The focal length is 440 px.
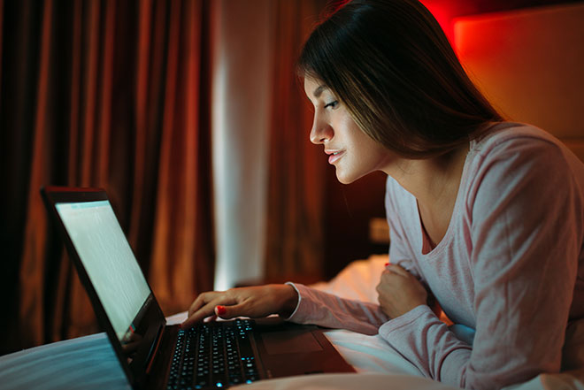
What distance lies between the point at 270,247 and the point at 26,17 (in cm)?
185

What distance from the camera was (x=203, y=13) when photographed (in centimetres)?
243

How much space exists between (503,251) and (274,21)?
257 centimetres

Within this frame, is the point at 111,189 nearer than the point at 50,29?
No

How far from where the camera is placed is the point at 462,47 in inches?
83.5

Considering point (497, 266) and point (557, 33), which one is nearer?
point (497, 266)

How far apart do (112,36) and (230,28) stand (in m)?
1.01

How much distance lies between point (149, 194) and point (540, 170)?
1888 mm

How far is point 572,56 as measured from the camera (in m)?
1.81

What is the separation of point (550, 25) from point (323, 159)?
5.13 feet

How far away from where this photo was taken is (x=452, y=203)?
893 millimetres

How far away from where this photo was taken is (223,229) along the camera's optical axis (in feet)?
9.28

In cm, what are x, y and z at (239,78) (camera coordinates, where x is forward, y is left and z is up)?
(280, 34, 75)

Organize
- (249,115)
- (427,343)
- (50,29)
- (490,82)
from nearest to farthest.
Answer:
(427,343), (50,29), (490,82), (249,115)

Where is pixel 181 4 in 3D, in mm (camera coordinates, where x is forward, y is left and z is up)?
(2301, 582, 1006)

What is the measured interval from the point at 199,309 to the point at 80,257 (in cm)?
36

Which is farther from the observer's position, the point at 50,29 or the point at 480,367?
the point at 50,29

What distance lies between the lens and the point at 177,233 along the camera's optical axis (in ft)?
7.55

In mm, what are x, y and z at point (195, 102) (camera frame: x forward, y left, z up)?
(2373, 528, 507)

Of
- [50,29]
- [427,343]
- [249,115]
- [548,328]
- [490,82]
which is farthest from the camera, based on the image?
[249,115]

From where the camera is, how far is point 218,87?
2.70 m

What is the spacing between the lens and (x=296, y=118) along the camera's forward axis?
296 centimetres

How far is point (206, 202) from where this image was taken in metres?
2.49
